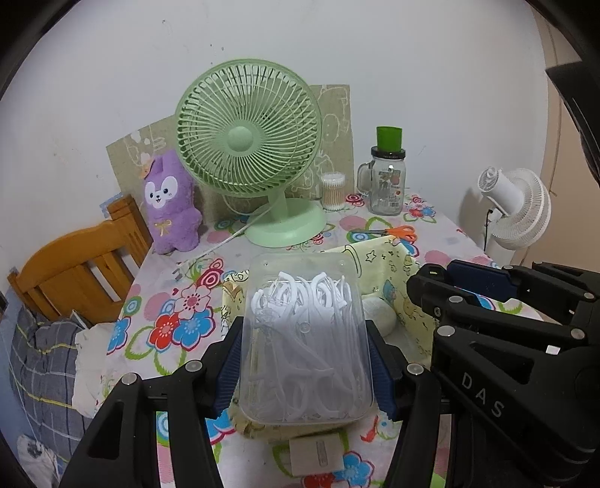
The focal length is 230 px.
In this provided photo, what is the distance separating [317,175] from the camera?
0.538 meters

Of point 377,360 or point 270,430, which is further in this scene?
point 270,430

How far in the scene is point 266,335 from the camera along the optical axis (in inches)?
4.20

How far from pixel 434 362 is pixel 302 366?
5.7cm

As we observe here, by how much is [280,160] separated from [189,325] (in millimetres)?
270

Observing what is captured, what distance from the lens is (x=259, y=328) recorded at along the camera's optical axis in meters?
0.109

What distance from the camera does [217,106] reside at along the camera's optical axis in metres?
0.234

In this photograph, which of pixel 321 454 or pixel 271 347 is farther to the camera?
pixel 321 454

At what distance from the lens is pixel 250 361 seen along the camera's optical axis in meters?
0.100

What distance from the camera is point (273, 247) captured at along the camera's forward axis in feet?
1.403

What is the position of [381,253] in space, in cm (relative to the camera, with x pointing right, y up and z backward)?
(9.1, 1.1, -25.7)

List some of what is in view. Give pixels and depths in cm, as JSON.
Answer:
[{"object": "yellow fabric basket", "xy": [390, 259], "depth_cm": 25.5}, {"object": "small beige box", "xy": [317, 454], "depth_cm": 14.8}]

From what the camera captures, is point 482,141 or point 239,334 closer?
point 239,334

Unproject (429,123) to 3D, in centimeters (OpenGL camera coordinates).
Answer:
(35.3, 38.5, -48.1)

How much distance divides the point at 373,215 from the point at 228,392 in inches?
18.14

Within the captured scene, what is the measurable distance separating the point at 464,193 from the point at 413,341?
2.285 feet

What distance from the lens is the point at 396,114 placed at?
461 mm

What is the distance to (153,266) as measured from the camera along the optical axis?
43.4 centimetres
